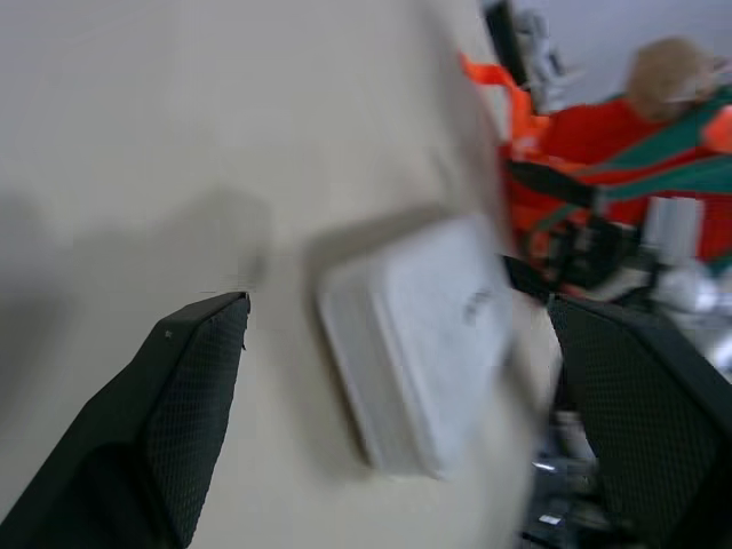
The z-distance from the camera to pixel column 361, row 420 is 17.9 centimeters.
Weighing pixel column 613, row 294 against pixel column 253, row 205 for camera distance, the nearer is pixel column 253, row 205.
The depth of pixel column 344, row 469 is 18.1 centimeters.
